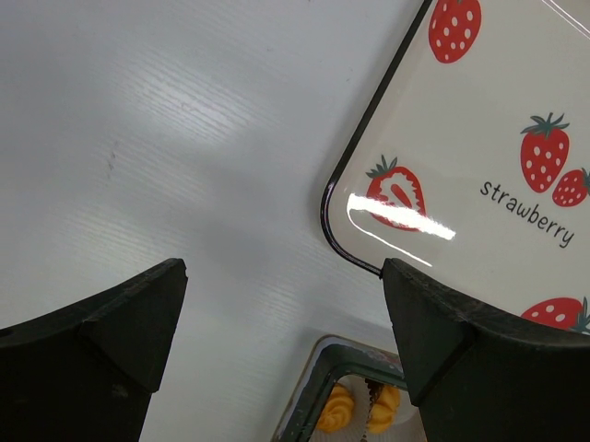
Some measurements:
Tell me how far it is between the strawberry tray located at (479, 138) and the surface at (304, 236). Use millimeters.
about 161 mm

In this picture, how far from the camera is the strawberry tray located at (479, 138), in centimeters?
about 28.7 cm

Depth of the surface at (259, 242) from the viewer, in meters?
about 0.277 m

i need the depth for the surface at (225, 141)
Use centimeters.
about 25.8 cm

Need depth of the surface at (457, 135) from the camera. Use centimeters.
about 28.3 cm

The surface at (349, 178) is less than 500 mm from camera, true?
yes

